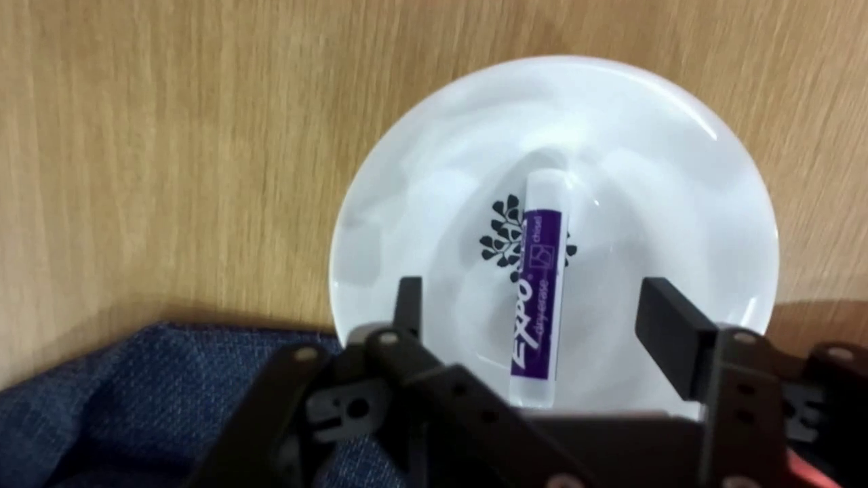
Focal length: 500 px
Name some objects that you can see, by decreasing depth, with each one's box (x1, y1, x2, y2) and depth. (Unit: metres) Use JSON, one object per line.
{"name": "blue denim cloth", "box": [0, 323, 401, 488], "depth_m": 0.252}
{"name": "white plate", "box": [330, 56, 778, 416], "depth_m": 0.182}
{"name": "purple dry-erase marker", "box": [509, 169, 570, 408], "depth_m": 0.172}

